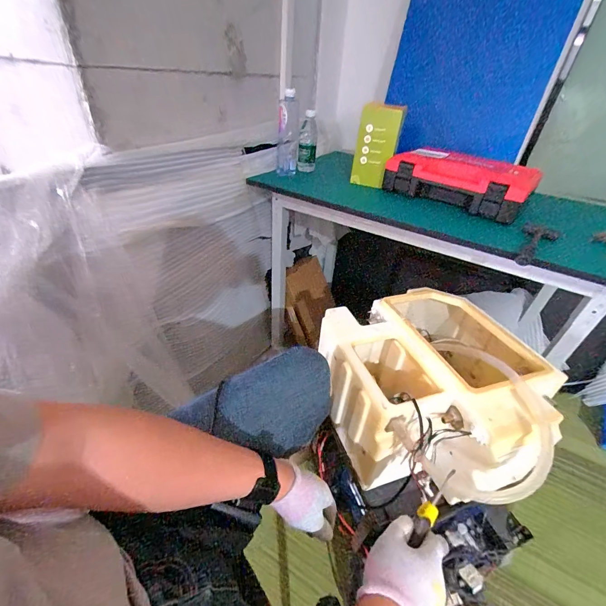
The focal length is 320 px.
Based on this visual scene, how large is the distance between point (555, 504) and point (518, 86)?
4.391 feet

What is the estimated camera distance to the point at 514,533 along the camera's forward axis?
0.74m

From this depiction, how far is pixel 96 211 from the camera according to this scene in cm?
61.7

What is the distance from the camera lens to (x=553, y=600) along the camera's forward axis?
2.594 ft

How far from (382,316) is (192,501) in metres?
0.53

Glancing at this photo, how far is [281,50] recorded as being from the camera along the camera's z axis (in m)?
1.14

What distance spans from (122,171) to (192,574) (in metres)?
0.69

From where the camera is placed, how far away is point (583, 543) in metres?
0.90

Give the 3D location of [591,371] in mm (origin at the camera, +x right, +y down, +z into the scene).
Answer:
(1200, 284, 1324)

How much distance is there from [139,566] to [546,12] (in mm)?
1544

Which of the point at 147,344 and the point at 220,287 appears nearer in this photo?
the point at 147,344

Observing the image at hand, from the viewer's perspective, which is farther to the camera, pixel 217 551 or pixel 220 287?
pixel 220 287

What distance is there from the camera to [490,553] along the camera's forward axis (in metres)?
0.69

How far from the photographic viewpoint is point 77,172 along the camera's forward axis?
1.919 ft

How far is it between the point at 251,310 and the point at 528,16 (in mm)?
1255

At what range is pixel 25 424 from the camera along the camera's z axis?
0.753 ft

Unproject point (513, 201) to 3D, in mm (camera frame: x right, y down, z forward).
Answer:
(508, -244, 768)

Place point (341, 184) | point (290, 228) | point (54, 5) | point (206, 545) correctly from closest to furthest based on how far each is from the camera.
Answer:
point (206, 545) < point (54, 5) < point (341, 184) < point (290, 228)

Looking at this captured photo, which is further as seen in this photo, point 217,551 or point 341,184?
point 341,184

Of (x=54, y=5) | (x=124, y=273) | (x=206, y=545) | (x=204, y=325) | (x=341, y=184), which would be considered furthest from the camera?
(x=341, y=184)

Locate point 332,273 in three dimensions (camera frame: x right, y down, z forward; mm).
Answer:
(143, -145, 1557)

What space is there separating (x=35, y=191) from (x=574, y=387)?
5.891 feet

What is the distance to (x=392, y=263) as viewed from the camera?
58.36 inches
